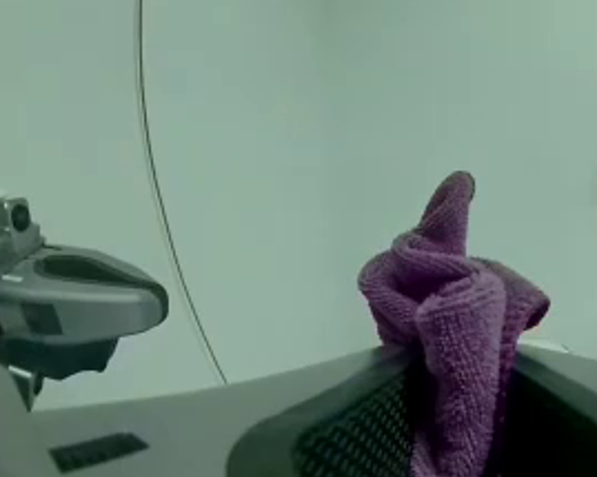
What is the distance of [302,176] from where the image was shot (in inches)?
47.07

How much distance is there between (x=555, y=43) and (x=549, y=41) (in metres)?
0.025

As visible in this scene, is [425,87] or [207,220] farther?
[425,87]

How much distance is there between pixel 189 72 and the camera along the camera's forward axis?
0.840 metres

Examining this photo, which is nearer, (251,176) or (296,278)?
(251,176)

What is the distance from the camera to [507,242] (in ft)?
3.174

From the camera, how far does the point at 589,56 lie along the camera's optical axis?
674mm

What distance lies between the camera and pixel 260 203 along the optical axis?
1.055 m

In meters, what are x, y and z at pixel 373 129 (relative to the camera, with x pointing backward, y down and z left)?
(-1.199, -0.403, -0.262)

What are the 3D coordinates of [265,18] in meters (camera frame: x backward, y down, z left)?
(-1.005, -0.689, 0.159)

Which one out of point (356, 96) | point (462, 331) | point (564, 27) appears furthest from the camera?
point (356, 96)

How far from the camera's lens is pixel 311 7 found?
1171 mm

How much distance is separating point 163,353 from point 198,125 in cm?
53.7

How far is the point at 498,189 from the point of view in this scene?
3.129 ft

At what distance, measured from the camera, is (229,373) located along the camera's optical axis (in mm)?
954

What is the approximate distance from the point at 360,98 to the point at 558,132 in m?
0.749

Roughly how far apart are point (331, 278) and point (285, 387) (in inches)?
49.14

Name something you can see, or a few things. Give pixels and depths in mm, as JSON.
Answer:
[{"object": "purple cloth", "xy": [447, 340], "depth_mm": 79}]
